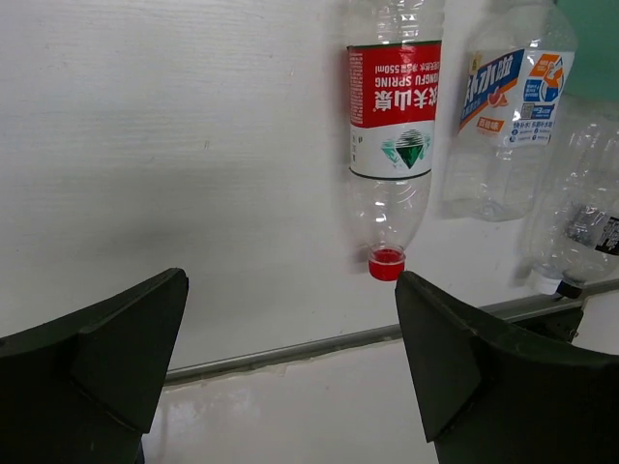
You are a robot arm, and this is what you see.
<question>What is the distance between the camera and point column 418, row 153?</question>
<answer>0.270 metres or so.</answer>
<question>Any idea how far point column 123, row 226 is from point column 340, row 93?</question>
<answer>They're about 0.194 metres apart.</answer>
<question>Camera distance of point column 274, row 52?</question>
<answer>Roughly 0.267 metres.</answer>
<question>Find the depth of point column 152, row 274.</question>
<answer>Maybe 0.301 metres.</answer>
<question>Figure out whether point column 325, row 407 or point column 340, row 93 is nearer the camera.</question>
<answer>That's point column 340, row 93.</answer>
